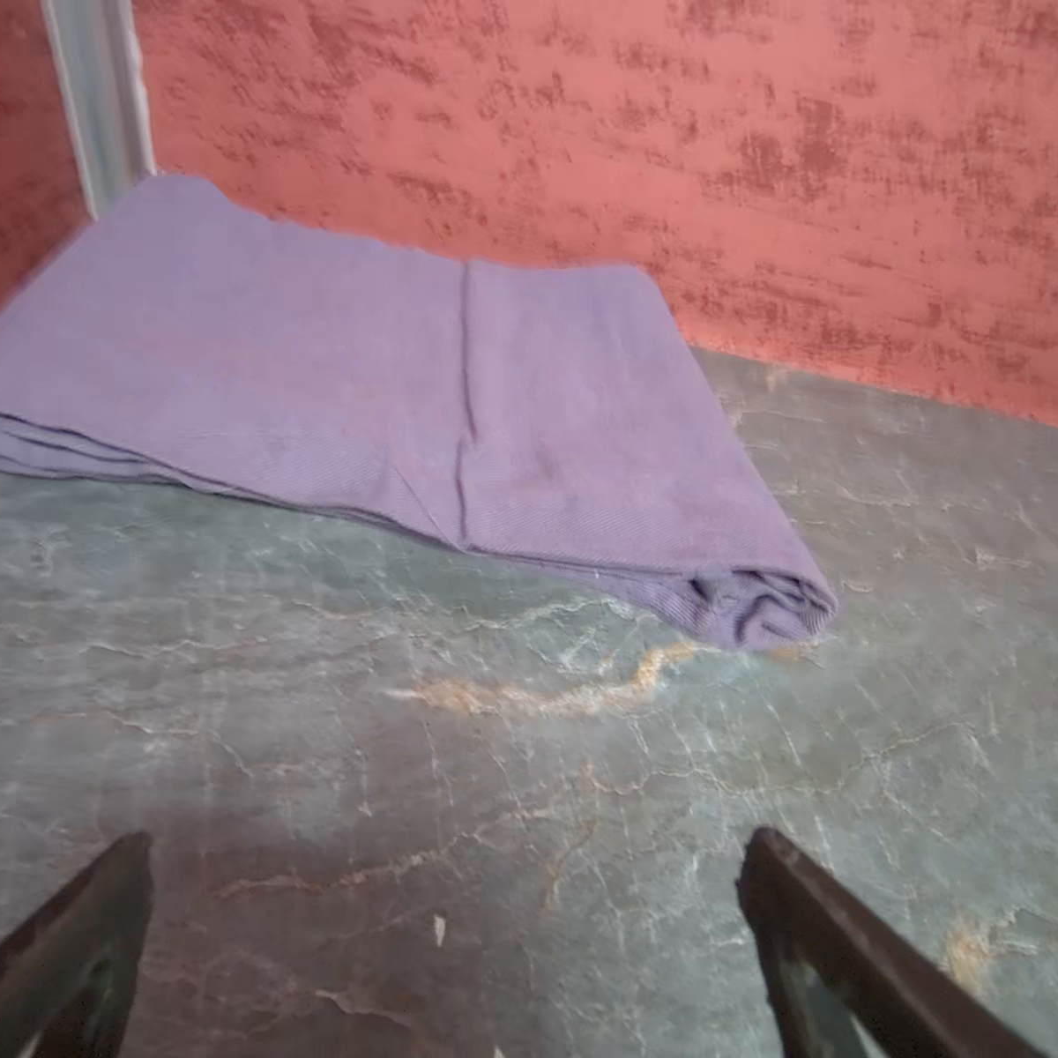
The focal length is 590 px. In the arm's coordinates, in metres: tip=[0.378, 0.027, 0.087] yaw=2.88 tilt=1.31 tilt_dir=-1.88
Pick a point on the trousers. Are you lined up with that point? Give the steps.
Trousers: pixel (340, 385)
Going straight down, the gripper lands at: (395, 986)
Gap right in the image ≈ -0.040 m
Gap up in the image ≈ 0.199 m
Image right, in the arm's axes = (cos(yaw), sin(yaw)) = (cos(2.88), sin(2.88)) = (-0.966, 0.259)
Image up, in the arm's axes = (-sin(yaw), cos(yaw)) = (-0.259, -0.966)
Move = gap right × image right + gap up × image up = -0.040 × (-0.966, 0.259) + 0.199 × (-0.259, -0.966) = (-0.013, -0.203) m
Target = tip + move = (0.378, 0.027) + (-0.013, -0.203) = (0.365, -0.176) m
Distance to move = √((-0.013)² + (-0.203)²) = 0.203 m
Lined up (within 0.02 m)? 0.203 ≥ 0.02, so no
